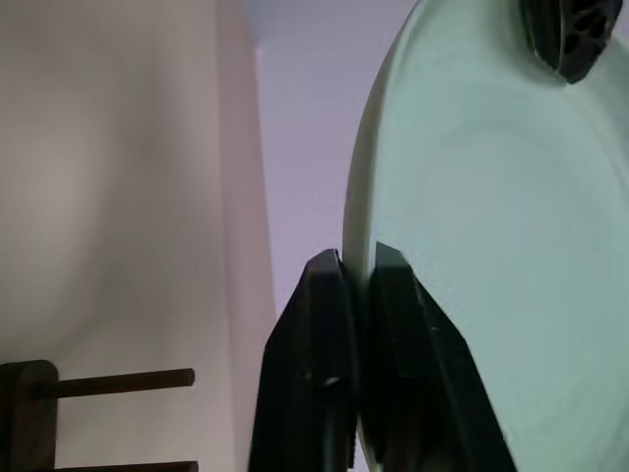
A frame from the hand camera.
What's the depth of the point at [476, 126] in this frame?
[1] 31 cm [2] 14 cm [3] 21 cm

[2] 14 cm

Kindly provide the distance between the point at [386, 268] and the point at [492, 29].
[1] 20 cm [2] 34 cm [3] 11 cm

[3] 11 cm

Which of these two is further from the camera: the point at [585, 431], the point at [17, 370]?
[1] the point at [585, 431] [2] the point at [17, 370]

[2] the point at [17, 370]

